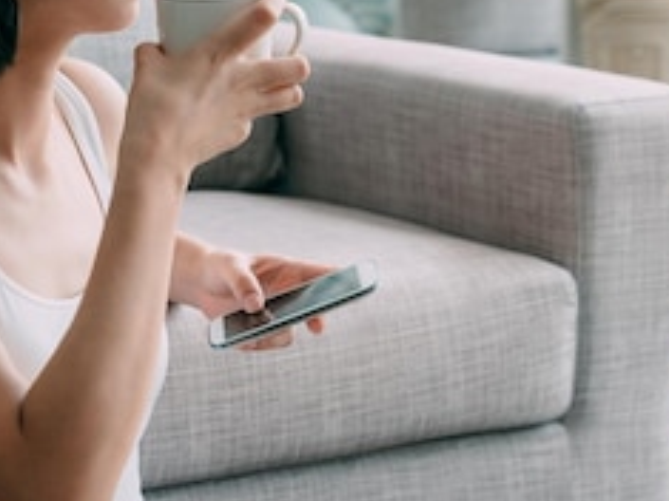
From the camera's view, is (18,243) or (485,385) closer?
(18,243)

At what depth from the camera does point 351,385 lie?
2247 millimetres

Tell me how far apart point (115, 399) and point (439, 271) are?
2.91 feet

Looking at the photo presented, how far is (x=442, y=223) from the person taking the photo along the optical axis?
258 cm

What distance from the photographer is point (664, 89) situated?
2.52 metres

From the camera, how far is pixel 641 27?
12.0ft

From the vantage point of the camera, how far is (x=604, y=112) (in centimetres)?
245

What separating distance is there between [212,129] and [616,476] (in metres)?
1.05

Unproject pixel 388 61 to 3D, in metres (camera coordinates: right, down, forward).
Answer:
(0.06, -0.21, 2.70)

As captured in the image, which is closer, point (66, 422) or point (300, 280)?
point (66, 422)

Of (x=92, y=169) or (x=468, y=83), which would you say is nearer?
(x=92, y=169)

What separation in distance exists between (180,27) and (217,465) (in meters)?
0.71

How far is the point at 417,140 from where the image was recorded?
2.61m

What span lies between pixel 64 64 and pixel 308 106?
869 mm

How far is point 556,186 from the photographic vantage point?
2446mm

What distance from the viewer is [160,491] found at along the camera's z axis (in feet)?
7.12

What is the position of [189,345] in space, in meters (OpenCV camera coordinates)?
(-0.13, 0.08, 2.14)

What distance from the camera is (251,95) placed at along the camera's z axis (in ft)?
5.13

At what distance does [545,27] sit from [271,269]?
7.41 ft

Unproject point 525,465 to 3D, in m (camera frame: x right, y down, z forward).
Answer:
(0.19, 0.21, 2.41)

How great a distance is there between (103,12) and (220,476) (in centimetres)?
68

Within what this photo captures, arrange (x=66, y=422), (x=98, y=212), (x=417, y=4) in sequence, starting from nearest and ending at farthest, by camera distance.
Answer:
(x=66, y=422), (x=98, y=212), (x=417, y=4)

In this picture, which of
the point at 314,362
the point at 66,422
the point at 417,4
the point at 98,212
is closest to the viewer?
the point at 66,422
